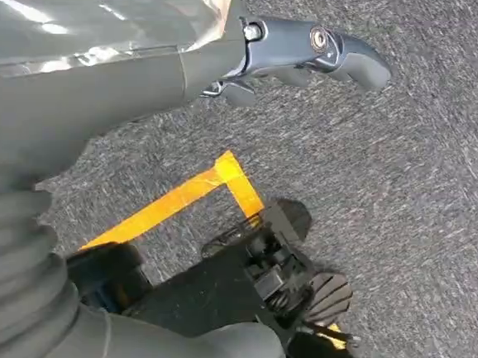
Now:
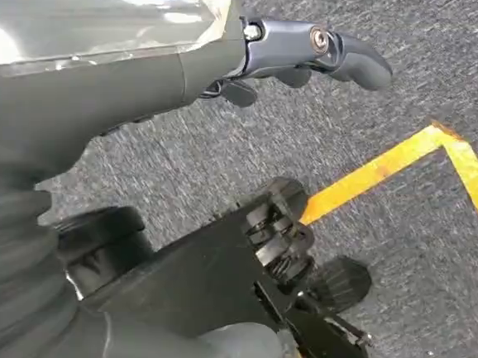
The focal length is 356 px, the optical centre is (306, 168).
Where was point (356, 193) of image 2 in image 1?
hidden
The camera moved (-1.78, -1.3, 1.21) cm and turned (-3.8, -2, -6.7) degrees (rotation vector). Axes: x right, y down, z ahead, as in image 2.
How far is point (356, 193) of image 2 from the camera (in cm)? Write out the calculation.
Same point in image 1: hidden, so can't triangulate
Depth by eye ≈ 55.6 cm
